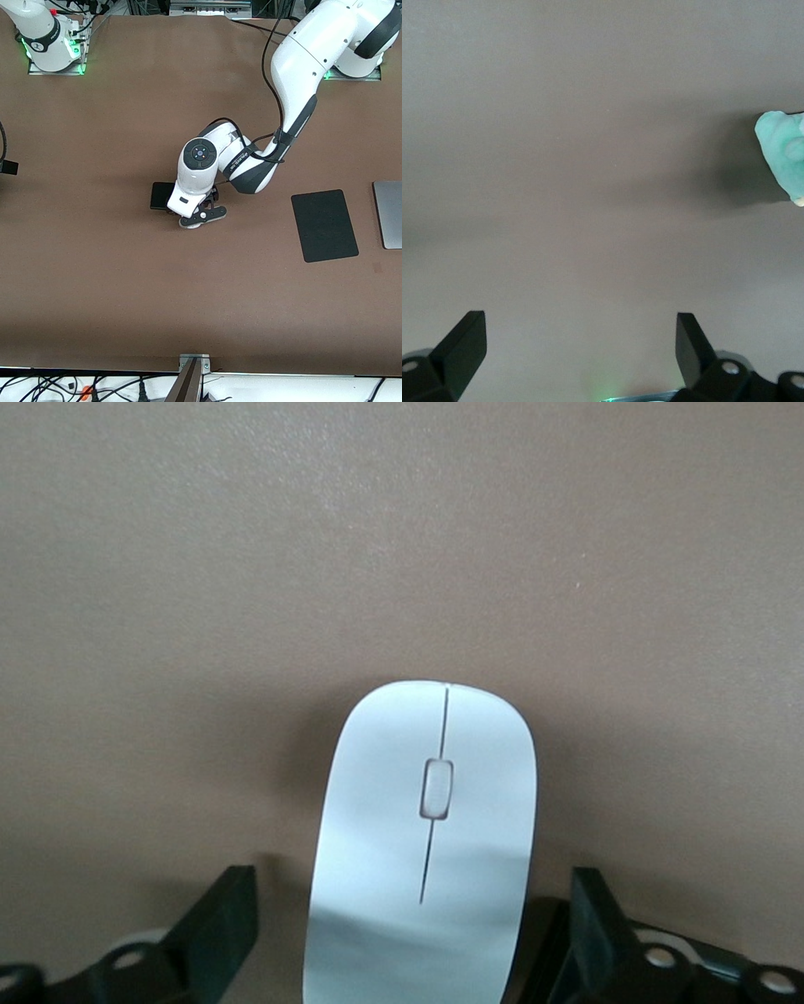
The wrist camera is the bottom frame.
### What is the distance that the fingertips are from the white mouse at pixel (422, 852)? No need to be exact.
2 centimetres

